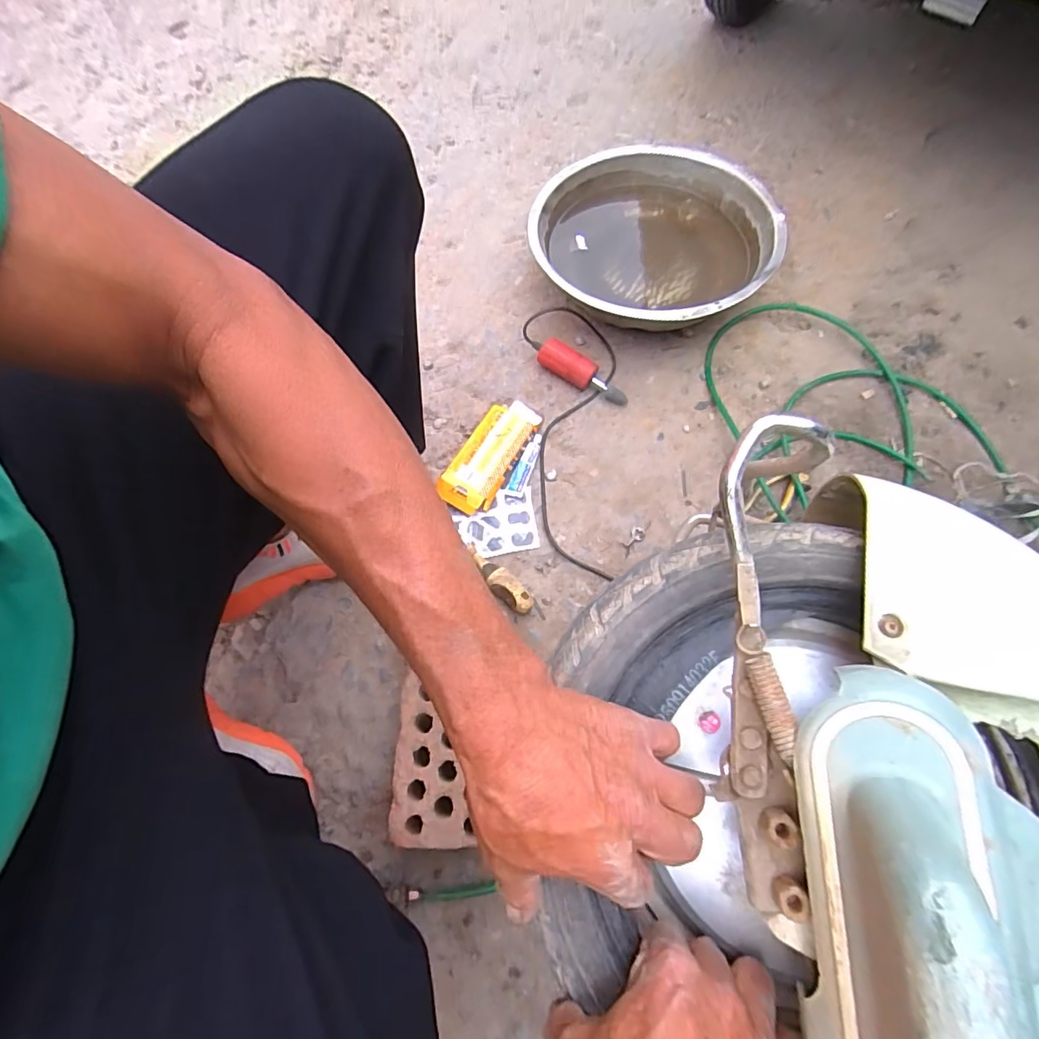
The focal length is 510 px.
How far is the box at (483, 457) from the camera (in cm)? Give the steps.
Edge pixels: (525, 405), (453, 508)
Physical size across the line of sight ≈ 17.8 cm
Size in pixels = √((525 − 453)² + (508 − 405)²) = 126 px
Depth = focal length × physical size ÷ size in pixels = 510 × 17.8 ÷ 126 = 72.0 cm
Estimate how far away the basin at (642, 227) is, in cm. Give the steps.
Edge pixels: (526, 237), (788, 237)
Physical size across the line of sight ≈ 42.9 cm
Size in pixels = 788 − 526 = 262 px
Depth = focal length × physical size ÷ size in pixels = 510 × 42.9 ÷ 262 = 83.5 cm
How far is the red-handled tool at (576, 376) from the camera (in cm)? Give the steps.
Edge pixels: (538, 346), (627, 402)
Physical size across the line of sight ≈ 16.1 cm
Size in pixels = √((627 − 538)² + (402 − 346)²) = 105 px
Depth = focal length × physical size ÷ size in pixels = 510 × 16.1 ÷ 105 = 78.2 cm
